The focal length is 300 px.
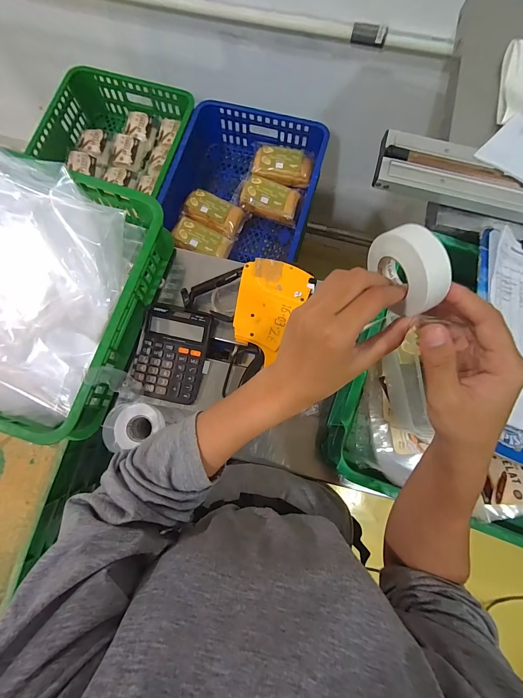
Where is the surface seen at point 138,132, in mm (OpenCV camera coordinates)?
(-419, -726, 1031)

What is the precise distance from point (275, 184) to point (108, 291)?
679 mm

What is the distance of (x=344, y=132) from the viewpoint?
1.206 metres

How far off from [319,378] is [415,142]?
0.498m

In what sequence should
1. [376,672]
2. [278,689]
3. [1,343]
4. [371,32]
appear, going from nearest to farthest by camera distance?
[278,689]
[376,672]
[1,343]
[371,32]

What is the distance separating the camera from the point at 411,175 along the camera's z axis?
1.606 ft

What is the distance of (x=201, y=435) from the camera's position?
0.264 meters

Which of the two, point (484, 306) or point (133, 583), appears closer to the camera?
point (484, 306)

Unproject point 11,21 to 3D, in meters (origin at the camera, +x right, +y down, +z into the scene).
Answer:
(-0.980, -1.266, 1.190)

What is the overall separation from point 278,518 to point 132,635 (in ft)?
0.578

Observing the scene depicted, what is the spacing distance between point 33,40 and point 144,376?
5.513 ft

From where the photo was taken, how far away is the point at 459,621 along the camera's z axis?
0.829 ft

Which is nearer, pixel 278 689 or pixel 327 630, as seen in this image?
pixel 278 689

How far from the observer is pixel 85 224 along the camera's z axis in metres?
0.496

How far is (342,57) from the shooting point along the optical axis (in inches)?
40.35

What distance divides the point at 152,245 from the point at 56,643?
474 millimetres

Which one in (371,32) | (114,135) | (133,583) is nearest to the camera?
(133,583)

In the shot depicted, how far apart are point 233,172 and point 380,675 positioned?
1218 mm

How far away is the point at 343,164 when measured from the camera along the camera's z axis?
129.8cm

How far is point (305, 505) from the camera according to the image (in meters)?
0.394

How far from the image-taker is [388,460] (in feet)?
1.547

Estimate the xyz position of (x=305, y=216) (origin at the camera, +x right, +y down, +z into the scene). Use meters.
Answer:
(0.119, -0.370, 0.868)

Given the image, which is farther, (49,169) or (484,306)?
(49,169)
